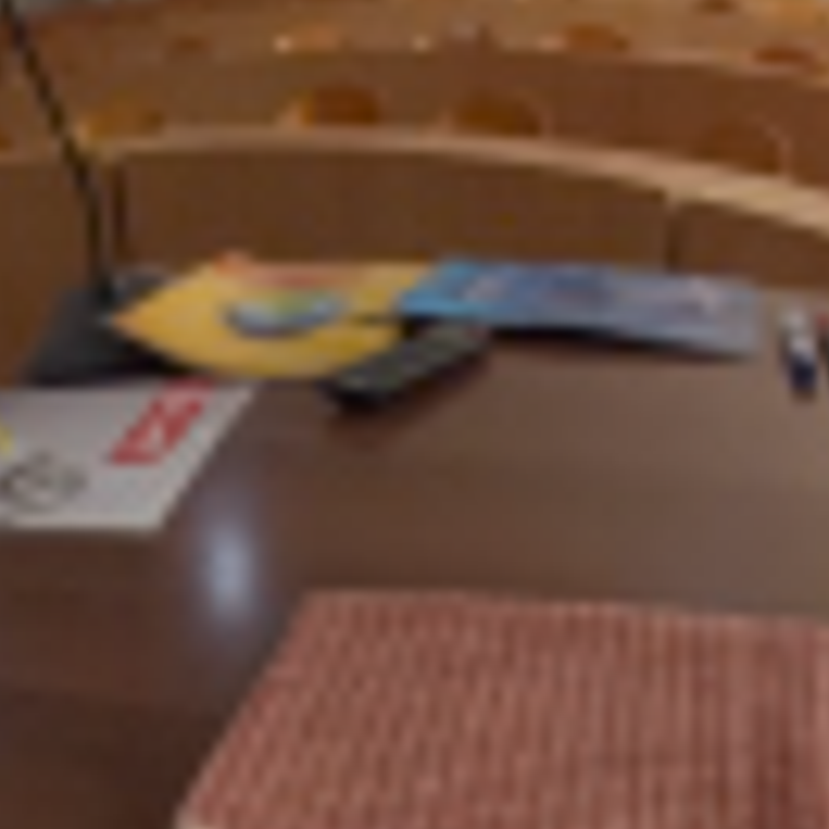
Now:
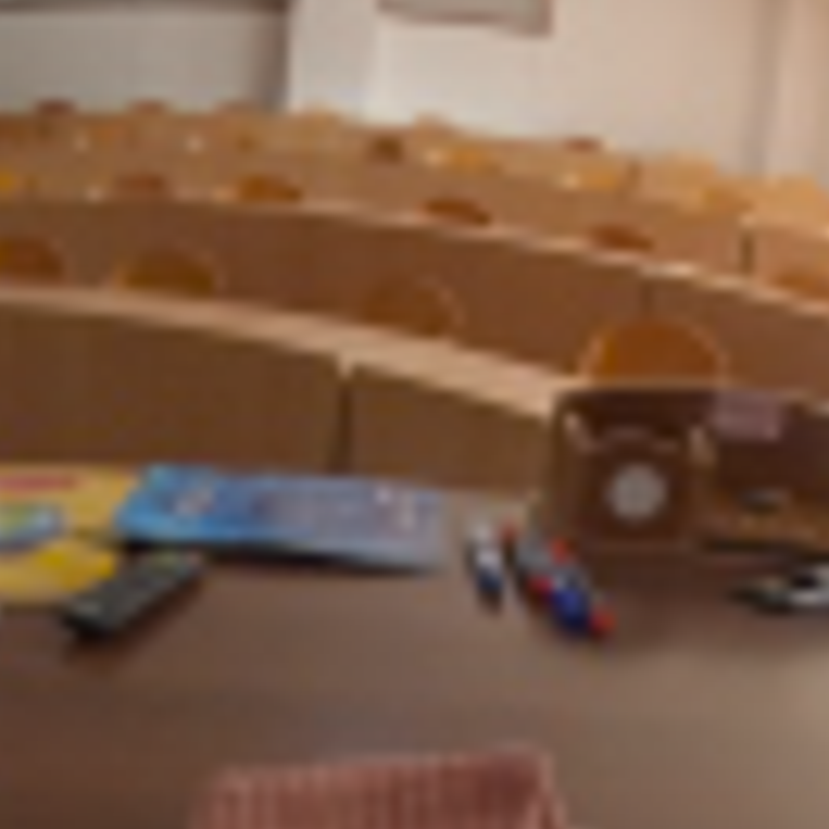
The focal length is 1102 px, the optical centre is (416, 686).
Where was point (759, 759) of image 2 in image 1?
out of view
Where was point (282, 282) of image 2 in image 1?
[615, 126]
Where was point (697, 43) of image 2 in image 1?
out of view
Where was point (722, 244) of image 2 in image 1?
out of view
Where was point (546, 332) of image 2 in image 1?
out of view
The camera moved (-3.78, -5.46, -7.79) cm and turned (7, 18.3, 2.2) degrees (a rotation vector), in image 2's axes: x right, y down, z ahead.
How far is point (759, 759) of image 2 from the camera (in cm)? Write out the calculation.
Match in image 1: out of view, so can't triangulate
Estimated depth ≈ 68.5 cm
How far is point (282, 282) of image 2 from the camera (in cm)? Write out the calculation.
Match in image 1: (615, 126)
Lens distortion: too large to triangulate
Estimated depth ≈ 351.1 cm
